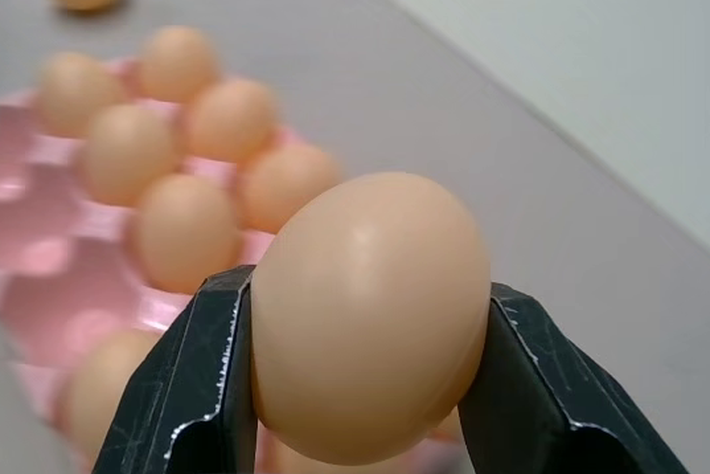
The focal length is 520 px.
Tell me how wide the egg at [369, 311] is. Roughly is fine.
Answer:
Just about 3 cm.
